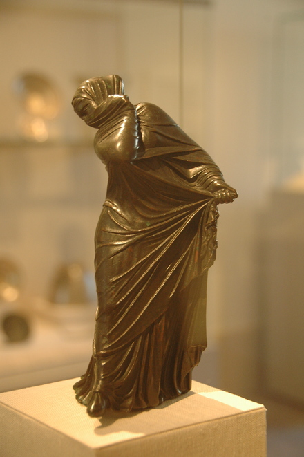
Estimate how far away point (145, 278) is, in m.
0.578
